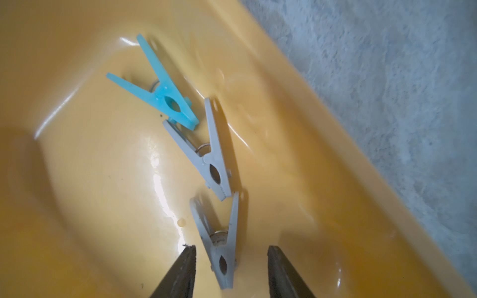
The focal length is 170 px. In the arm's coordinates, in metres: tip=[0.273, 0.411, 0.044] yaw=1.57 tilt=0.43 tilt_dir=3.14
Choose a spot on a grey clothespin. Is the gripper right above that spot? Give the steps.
Grey clothespin: at (222, 255)
Spot straight below the gripper: (232, 240)
Offset right in the image ≈ -0.007 m
Offset up in the image ≈ -0.009 m
Image right, in the arm's axes = (cos(yaw), sin(yaw)) = (cos(1.57), sin(1.57)) = (0.001, 1.000)
Image up, in the arm's axes = (-sin(yaw), cos(yaw)) = (-1.000, 0.001)
Move = offset right × image right + offset up × image up = -0.007 × (0.001, 1.000) + (-0.009) × (-1.000, 0.001) = (0.009, -0.007) m
Goal = tip + move = (0.273, 0.411) + (0.009, -0.007) = (0.282, 0.404) m
Distance to move = √(0.009² + (-0.007)²) = 0.011 m
Lined up (within 0.02 m)? 0.011 < 0.02, so yes
